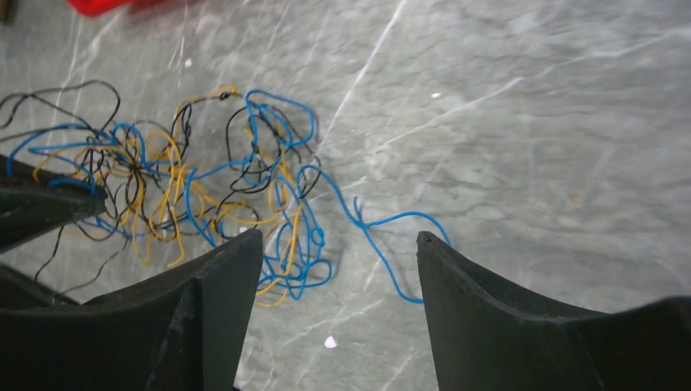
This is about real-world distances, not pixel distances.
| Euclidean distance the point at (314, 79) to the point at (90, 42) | 9.7 inches. |
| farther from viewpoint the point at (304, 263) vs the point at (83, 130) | The point at (83, 130). |
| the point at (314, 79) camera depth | 9.5 inches. |
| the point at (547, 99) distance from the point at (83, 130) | 15.8 inches. |
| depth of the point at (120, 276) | 13.4 inches. |
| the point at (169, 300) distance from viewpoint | 3.0 inches. |
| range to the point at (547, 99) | 7.4 inches. |
